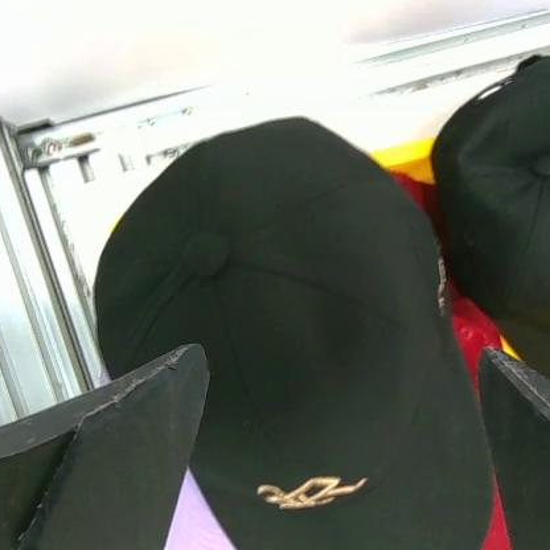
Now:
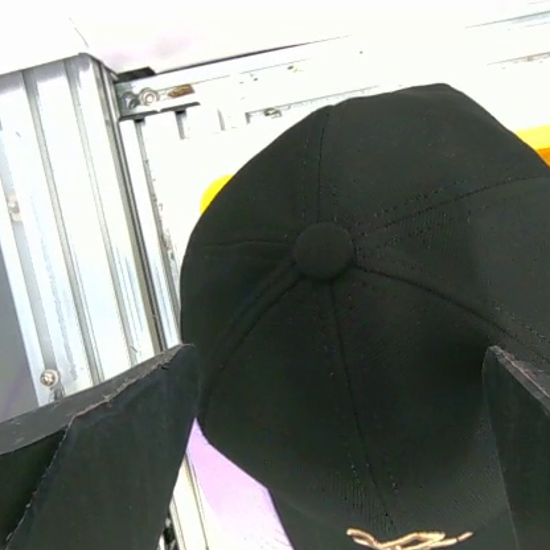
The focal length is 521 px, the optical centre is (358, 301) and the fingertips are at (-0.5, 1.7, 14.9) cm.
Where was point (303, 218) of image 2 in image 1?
[189, 232]
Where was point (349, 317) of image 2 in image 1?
[231, 305]
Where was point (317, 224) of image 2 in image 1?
[200, 234]
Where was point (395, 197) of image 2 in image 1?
[261, 207]
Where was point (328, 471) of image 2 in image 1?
[226, 429]
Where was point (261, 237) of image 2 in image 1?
[157, 247]
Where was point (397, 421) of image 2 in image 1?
[282, 378]
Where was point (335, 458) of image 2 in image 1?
[229, 417]
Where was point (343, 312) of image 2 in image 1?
[225, 302]
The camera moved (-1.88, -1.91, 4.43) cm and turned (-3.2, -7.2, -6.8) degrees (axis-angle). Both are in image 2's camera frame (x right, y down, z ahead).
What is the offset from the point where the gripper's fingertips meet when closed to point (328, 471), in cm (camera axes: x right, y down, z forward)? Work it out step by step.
Same point in image 1: (226, 429)
Lens distortion: small
Corrected for the turn = (226, 429) rotated by (3.2, 7.2, 6.8) degrees = (283, 384)
Shift in y = 384 - 471 = -87 px
Pixels from centre = 384 - 301 = 83 px
Depth = (focal length * move down - pixels from centre * move ahead) / shift = (521 * (-1.91) - 83 * 4.43) / (-87) = (-995.11 - 367.69) / (-87) = -1362.8 / (-87) = 15.7 cm
Right of the camera = (x - centre x) * depth / focal length = (328 - 358) * 15.7 / 521 = -0.9 cm
Down from the camera = (y - centre y) * depth / focal length = (471 - 301) * 15.7 / 521 = 5.1 cm
Offset = (right, down, depth) - fingertips = (-0.9, 5.1, 15.7) - (-0.5, 1.7, 14.9) = (-0.4, 3.4, 0.8) cm
Between the fingers? no
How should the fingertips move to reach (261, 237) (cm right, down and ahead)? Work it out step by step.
Same point in image 1: (157, 247)
Lens distortion: small
Corrected for the turn = (157, 247) rotated by (3.2, 7.2, 6.8) degrees = (237, 201)
Shift in y = 201 - 237 = -36 px
Pixels from centre = 201 - 301 = -100 px
Depth = (focal length * move down - pixels from centre * move ahead) / shift = (521 * (-1.91) - (-100) * 4.43) / (-36) = (-995.11 - (-443)) / (-36) = -552.11 / (-36) = 15.3 cm
Right of the camera = (x - centre x) * depth / focal length = (261 - 358) * 15.3 / 521 = -2.8 cm
Down from the camera = (y - centre y) * depth / focal length = (237 - 301) * 15.3 / 521 = -1.9 cm
Offset = (right, down, depth) - fingertips = (-2.8, -1.9, 15.3) - (-0.5, 1.7, 14.9) = (-2.3, -3.6, 0.4) cm
Between the fingers? no
